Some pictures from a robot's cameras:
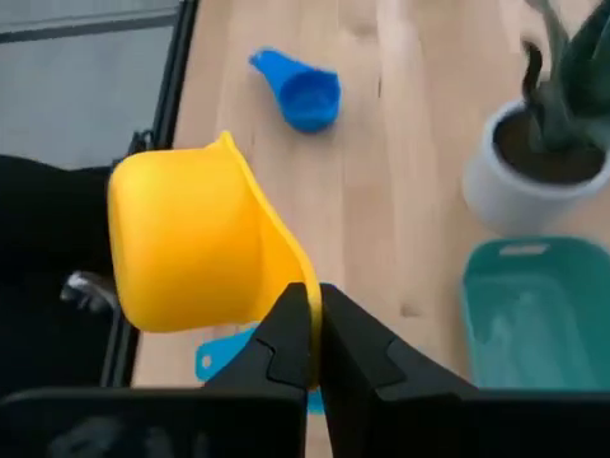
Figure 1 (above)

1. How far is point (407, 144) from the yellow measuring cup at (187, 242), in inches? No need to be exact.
13
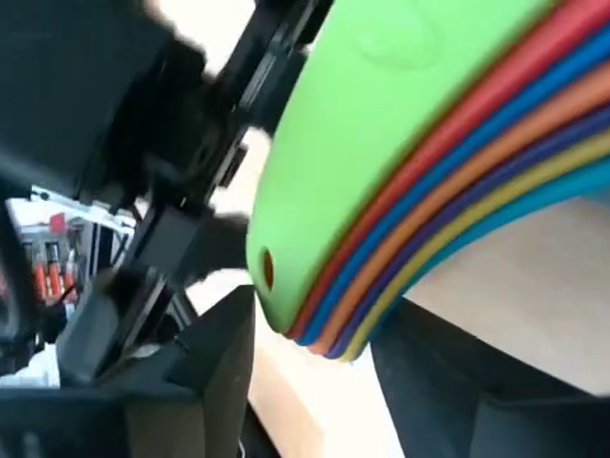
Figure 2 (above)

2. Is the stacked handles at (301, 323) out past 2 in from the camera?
Yes
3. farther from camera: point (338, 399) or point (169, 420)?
point (338, 399)
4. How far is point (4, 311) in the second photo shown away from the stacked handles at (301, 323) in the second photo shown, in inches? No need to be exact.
4
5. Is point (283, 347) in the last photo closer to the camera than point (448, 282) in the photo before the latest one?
Yes
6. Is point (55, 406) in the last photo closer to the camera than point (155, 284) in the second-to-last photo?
Yes
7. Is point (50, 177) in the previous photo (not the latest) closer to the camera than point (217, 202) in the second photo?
No
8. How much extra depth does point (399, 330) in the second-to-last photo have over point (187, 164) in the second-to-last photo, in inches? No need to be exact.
8
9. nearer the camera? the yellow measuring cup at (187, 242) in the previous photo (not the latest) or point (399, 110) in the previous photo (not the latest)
yellow measuring cup at (187, 242) in the previous photo (not the latest)
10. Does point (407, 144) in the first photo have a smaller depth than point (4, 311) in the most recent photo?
No
